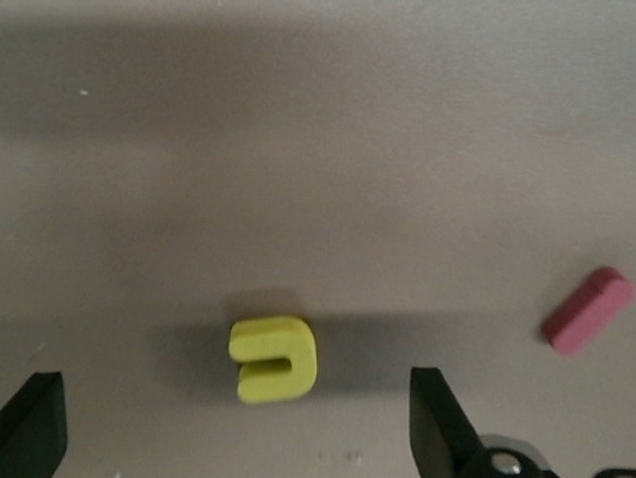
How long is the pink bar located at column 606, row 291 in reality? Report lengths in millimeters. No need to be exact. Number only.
29
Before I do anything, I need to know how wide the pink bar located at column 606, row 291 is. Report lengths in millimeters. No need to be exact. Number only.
13
